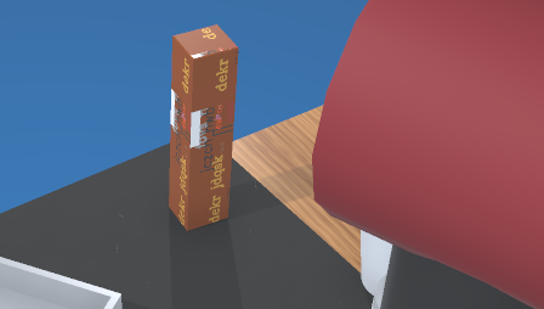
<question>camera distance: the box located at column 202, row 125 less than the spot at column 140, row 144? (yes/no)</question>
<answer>Yes.</answer>
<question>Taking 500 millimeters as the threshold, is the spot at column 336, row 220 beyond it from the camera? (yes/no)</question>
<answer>Yes.</answer>
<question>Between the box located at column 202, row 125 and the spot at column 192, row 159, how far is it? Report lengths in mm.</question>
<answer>36 millimeters.</answer>
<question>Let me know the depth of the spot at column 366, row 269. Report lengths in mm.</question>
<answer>1087 millimeters.</answer>
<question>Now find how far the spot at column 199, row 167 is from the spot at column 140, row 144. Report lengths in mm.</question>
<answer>1462 millimeters.</answer>
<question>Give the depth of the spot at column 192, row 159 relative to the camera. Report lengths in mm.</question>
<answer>1093 millimeters.</answer>
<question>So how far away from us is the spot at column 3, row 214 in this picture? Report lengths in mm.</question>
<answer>1145 millimeters.</answer>
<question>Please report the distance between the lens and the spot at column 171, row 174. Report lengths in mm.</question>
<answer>1138 millimeters.</answer>
